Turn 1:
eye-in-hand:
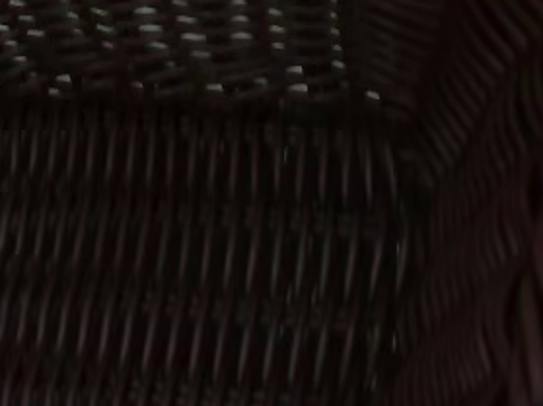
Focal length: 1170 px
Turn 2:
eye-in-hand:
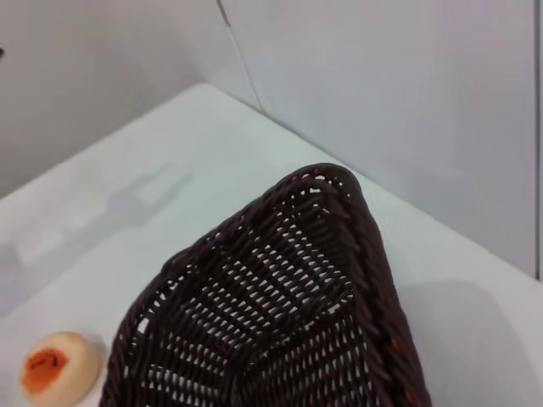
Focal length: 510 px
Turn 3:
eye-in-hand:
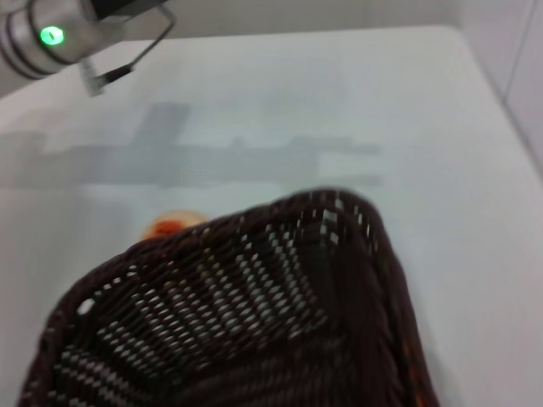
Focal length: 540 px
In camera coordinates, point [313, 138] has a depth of 22 inches.
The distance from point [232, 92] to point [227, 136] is 3 inches.
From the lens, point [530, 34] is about 19 inches away.
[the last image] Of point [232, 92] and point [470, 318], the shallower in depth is point [470, 318].
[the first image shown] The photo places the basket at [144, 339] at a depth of 11 inches.
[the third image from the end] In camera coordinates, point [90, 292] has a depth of 12 inches.
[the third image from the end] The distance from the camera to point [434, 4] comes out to 10 inches.
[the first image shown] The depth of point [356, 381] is 11 inches.
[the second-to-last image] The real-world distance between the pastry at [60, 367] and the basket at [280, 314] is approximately 7 inches.
